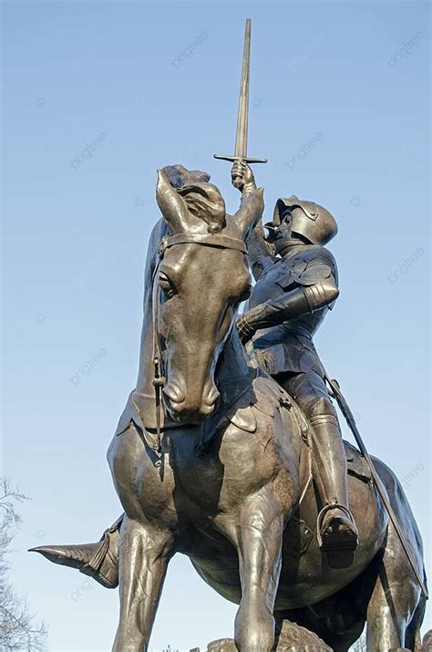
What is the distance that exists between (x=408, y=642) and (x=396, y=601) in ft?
3.25

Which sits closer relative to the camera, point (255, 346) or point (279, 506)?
point (279, 506)

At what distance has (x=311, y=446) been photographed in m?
16.7

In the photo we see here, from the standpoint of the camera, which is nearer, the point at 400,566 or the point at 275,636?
the point at 275,636

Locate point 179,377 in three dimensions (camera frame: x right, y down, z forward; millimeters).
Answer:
(-216, 304, 13266)

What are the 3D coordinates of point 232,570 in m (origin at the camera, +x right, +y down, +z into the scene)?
(0.12, 1.77, 16.41)

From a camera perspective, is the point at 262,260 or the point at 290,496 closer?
the point at 290,496

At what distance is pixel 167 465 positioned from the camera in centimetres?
1495

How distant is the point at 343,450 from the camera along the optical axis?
1695cm

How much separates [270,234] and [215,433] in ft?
19.3

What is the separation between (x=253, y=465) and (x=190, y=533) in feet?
3.05

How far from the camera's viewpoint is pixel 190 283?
1330cm

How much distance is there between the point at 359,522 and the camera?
18.0 m

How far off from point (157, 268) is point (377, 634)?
587 cm

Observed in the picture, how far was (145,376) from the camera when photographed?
1487cm

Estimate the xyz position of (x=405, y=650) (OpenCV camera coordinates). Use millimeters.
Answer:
(1493, 2562, 17922)

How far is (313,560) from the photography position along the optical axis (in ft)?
55.8

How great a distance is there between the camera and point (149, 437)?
14883mm

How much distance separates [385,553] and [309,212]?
3198 mm

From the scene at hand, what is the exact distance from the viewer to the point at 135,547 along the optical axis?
1529 centimetres

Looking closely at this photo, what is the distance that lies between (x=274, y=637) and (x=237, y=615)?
0.76m
